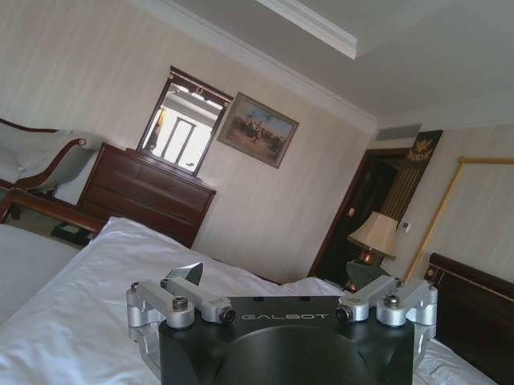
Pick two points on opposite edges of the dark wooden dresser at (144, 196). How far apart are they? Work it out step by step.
Actual size: about 108.3 cm
Opposite edges: (91, 174), (202, 221)
Size in pixels = sqrt((202 - 91)^2 + (221 - 174)^2) = 121 px
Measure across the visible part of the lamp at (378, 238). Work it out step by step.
Actual size: about 41.5 cm
Opposite edges: (360, 256), (396, 221)
Size in pixels = sqrt((396 - 360)^2 + (256 - 221)^2) = 50 px
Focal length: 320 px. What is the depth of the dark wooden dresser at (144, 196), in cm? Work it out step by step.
Depth = focal length * actual size / size in pixels = 320 * 108.3 / 121 = 286.4 cm
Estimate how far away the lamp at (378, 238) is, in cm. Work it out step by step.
Depth = focal length * actual size / size in pixels = 320 * 41.5 / 50 = 265.6 cm
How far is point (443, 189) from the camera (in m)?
2.465
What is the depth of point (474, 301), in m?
1.849
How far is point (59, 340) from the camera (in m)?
0.648
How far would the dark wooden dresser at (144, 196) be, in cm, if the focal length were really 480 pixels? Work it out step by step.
Depth = focal length * actual size / size in pixels = 480 * 108.3 / 121 = 429.6 cm
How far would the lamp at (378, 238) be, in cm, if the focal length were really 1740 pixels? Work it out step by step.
Depth = focal length * actual size / size in pixels = 1740 * 41.5 / 50 = 1444.2 cm
